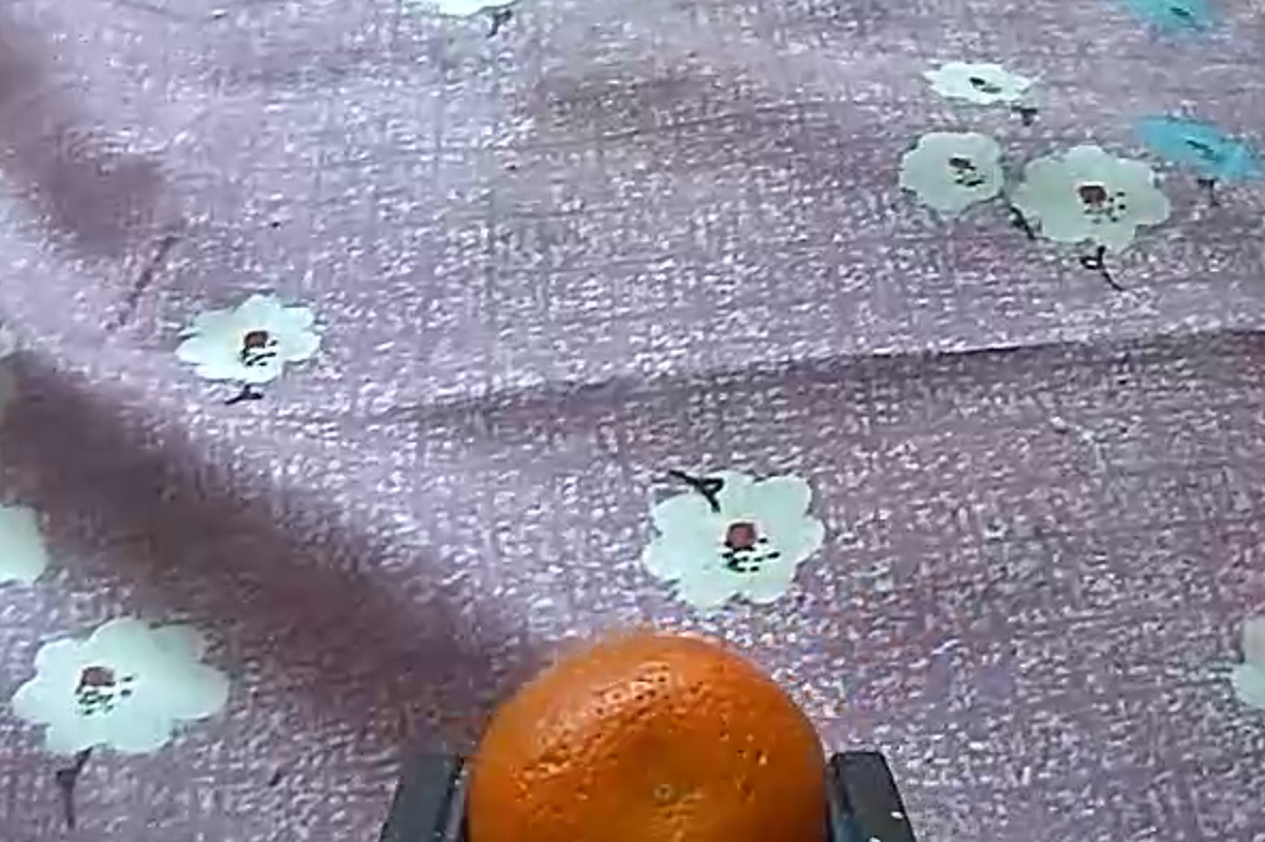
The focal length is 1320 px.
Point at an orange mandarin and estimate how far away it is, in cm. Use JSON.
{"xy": [646, 821], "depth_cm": 10.4}
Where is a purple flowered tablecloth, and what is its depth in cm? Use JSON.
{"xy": [565, 201], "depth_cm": 21.3}
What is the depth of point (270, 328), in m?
0.20
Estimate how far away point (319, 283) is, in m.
0.20
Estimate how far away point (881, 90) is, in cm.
22.6
